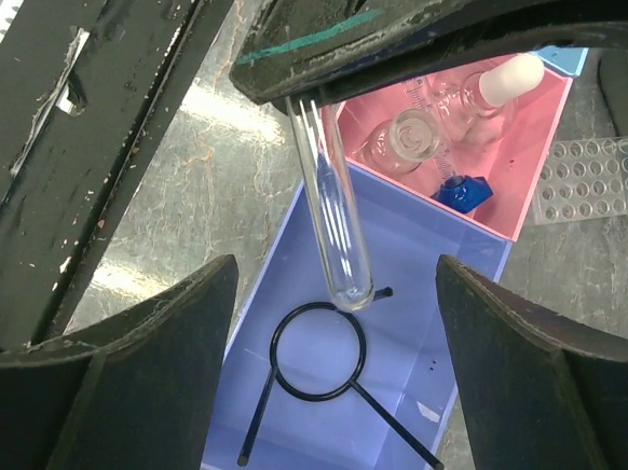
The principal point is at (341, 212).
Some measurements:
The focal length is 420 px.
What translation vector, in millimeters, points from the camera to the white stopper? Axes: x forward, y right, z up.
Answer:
[297, 126, 97]
